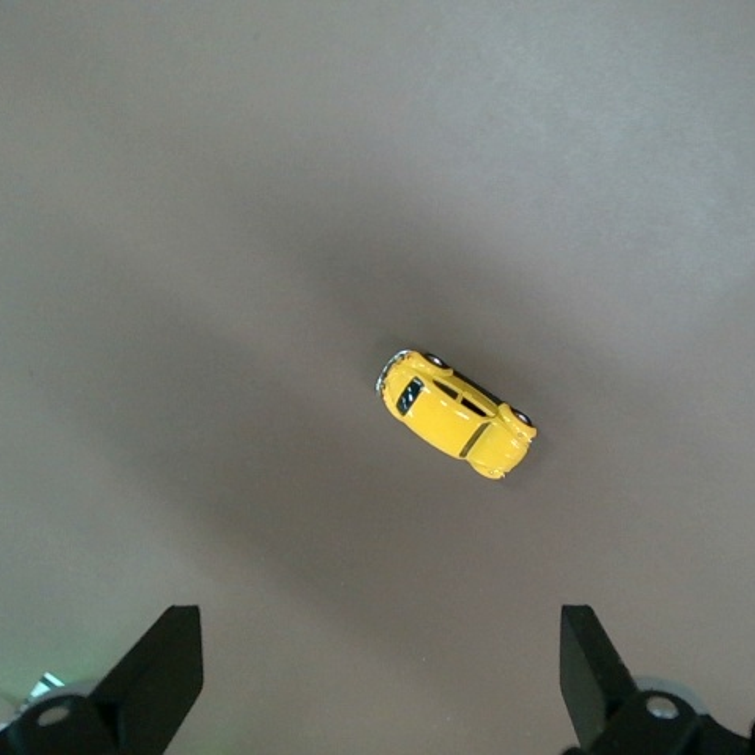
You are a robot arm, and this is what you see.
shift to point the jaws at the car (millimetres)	right 32, up 23
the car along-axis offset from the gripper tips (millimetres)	221
